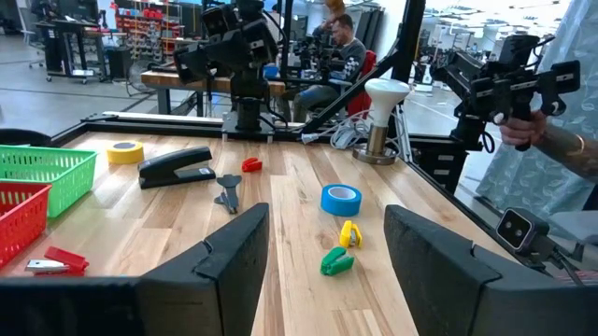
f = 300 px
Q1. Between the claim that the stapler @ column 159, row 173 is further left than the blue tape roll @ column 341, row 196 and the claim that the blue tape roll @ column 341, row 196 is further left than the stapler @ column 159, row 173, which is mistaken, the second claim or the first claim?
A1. the second claim

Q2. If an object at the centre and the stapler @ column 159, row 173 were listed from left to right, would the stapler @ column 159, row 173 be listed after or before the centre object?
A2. before

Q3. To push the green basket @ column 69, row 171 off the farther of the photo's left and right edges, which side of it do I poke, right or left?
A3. left

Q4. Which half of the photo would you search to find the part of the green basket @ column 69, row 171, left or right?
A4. left

